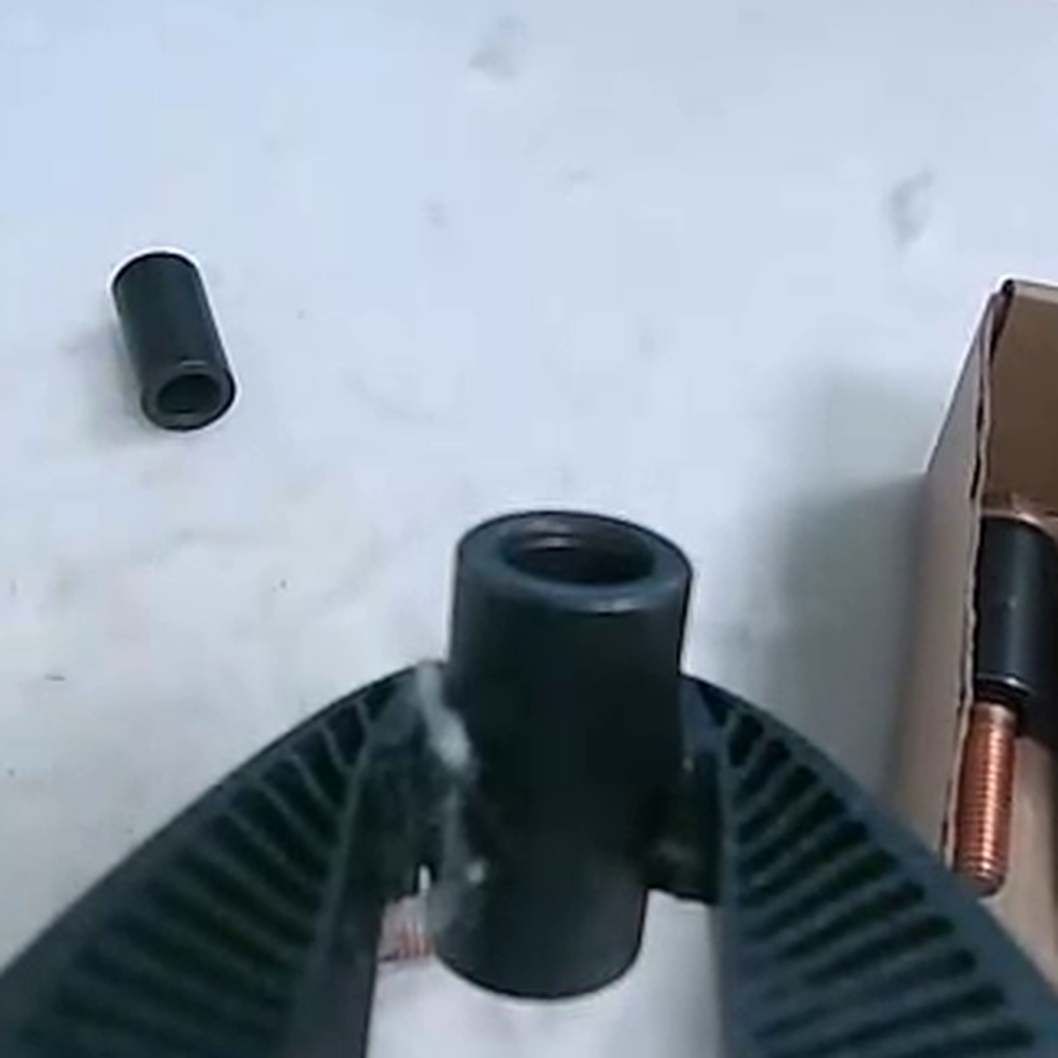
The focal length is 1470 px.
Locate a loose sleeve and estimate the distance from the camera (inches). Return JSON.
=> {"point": [174, 343], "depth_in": 10.7}
